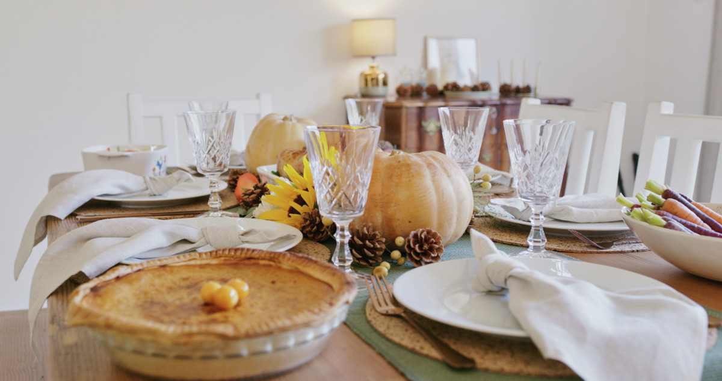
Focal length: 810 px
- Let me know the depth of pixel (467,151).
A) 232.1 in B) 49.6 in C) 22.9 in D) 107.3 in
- B
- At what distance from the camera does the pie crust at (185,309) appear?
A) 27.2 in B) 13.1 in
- A
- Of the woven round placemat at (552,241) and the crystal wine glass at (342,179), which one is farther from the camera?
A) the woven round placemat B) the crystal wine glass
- A
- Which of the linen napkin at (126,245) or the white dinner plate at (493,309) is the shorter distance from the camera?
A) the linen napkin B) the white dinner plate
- B
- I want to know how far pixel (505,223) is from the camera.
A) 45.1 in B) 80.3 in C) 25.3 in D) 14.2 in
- A
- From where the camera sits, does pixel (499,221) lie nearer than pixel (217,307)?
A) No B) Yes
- A
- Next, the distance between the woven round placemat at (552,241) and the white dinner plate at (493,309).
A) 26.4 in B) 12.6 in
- B
